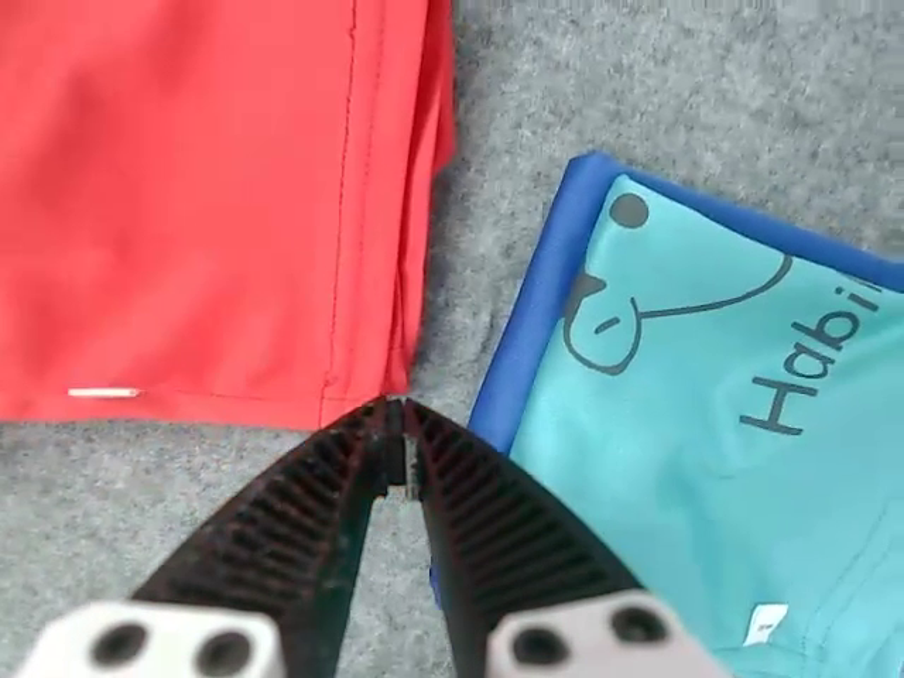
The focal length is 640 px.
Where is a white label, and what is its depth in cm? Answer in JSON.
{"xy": [767, 617], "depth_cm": 21.5}
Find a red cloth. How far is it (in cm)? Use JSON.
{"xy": [221, 163], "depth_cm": 17.9}
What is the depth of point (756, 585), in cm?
21.1
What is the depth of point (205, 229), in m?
0.182
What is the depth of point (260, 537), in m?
0.092
